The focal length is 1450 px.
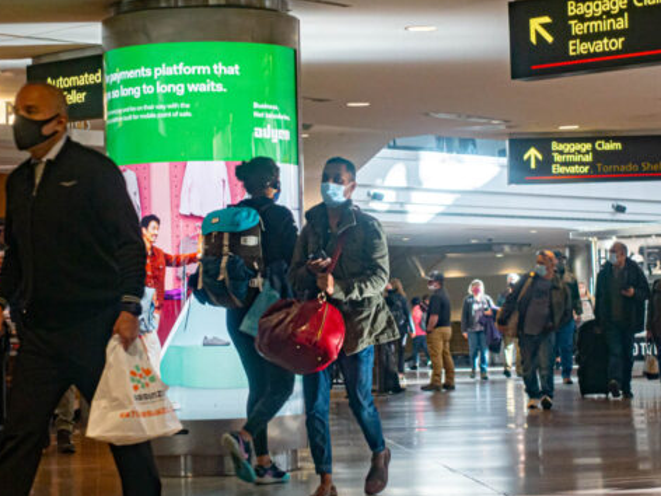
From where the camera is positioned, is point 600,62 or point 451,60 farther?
point 451,60

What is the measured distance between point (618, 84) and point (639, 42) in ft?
16.9

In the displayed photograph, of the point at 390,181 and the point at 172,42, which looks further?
the point at 390,181

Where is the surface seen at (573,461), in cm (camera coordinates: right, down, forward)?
(155, 136, 913)

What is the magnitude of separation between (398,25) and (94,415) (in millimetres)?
6705

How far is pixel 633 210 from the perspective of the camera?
36732 millimetres

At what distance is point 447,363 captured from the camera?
823 inches

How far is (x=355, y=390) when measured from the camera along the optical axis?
24.6 ft

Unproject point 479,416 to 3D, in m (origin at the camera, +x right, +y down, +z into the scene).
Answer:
(1.45, 1.64, 14.00)

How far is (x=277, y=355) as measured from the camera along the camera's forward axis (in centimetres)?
737

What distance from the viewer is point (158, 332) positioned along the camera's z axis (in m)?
9.72

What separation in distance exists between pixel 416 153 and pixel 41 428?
89.1 feet

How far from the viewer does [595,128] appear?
61.9 ft

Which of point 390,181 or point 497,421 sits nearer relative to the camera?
point 497,421

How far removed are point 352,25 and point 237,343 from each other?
3970mm

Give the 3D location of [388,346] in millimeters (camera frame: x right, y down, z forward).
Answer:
(831, 1411, 20637)

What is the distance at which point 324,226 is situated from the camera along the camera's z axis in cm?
767

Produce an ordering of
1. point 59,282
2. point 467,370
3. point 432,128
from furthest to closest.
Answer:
point 467,370 → point 432,128 → point 59,282

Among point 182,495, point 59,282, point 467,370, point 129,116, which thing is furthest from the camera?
point 467,370

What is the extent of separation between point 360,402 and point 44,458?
4.36m

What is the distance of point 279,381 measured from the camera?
8.23m

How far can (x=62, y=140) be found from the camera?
5862 mm

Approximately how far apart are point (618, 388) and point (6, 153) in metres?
8.14
